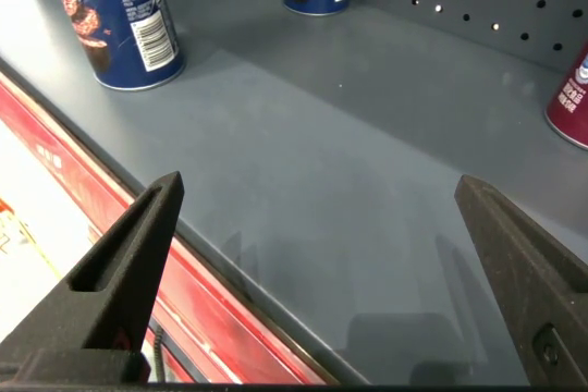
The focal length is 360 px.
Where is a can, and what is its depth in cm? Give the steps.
Pixel: (125, 28)
Edges: (85, 51), (171, 22)
Apparent span = sqrt((171 - 85)^2 + (51 - 22)^2) = 91 px
True span: about 6.7 cm
Depth = focal length * true span / apparent span = 360 * 6.7 / 91 = 26.5 cm
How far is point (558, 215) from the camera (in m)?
0.21
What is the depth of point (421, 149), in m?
0.24
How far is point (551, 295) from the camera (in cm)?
7.8
